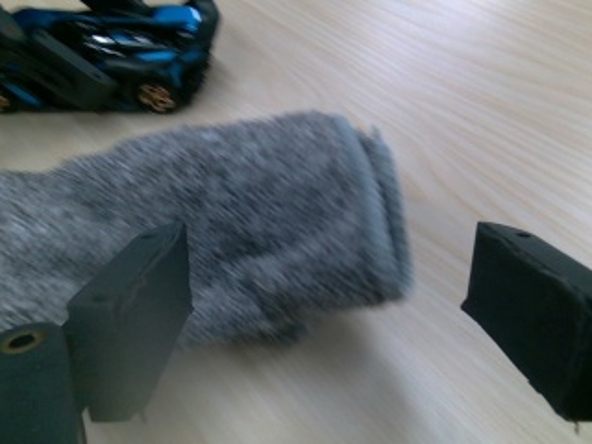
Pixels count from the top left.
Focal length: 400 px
Ranking the spot at pixel (504,398) and the car at pixel (78,50) by distance from the camera, which comes out farther? the car at pixel (78,50)
At what distance from the camera does the spot at pixel (554,335) appear? 0.068 m
Tell me how far into the scene the spot at pixel (391,113) sits, measured from the camera. 0.218 m
